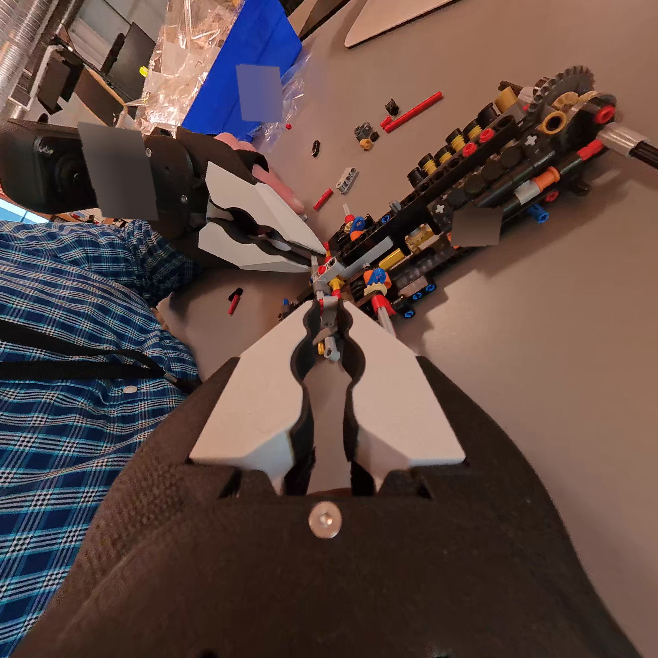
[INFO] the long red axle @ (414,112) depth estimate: 219 mm.
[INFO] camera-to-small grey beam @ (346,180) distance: 249 mm.
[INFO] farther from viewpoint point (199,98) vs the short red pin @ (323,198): Point (199,98).
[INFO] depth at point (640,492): 86 mm.
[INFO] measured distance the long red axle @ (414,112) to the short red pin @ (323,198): 99 mm.
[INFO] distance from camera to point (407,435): 69 mm.
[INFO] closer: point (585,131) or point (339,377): Point (585,131).
